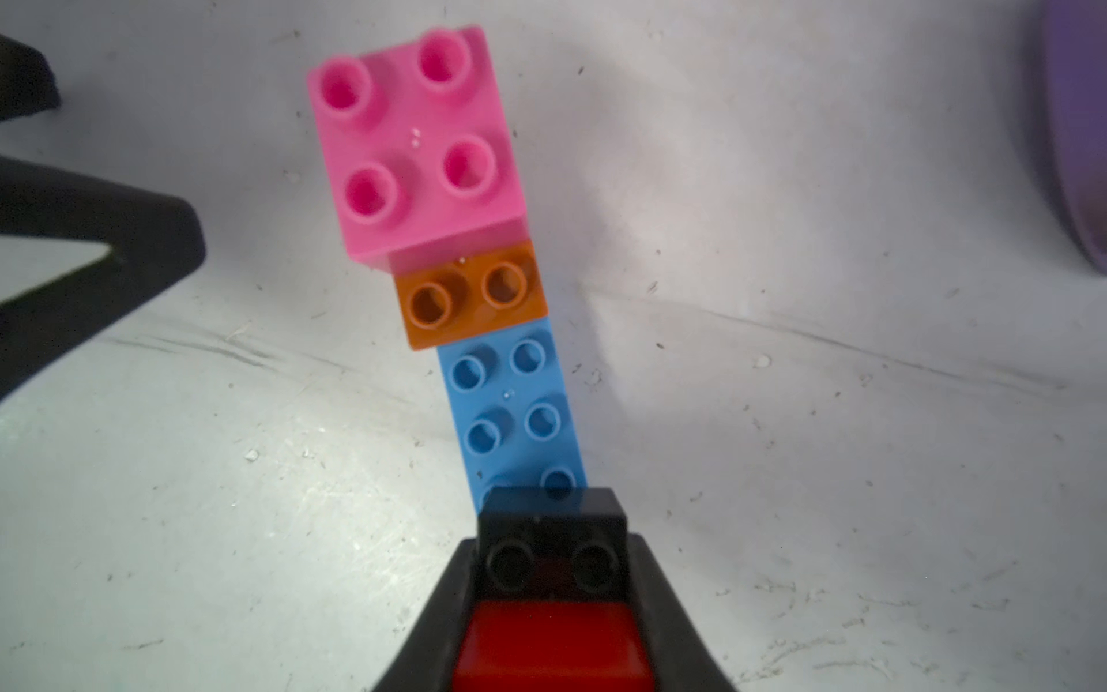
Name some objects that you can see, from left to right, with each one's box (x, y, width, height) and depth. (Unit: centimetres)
pink toy block: [307, 26, 222, 248]; 6.6 cm
orange toy block: [394, 240, 154, 110]; 8.6 cm
blue toy block: [438, 318, 148, 194]; 10.0 cm

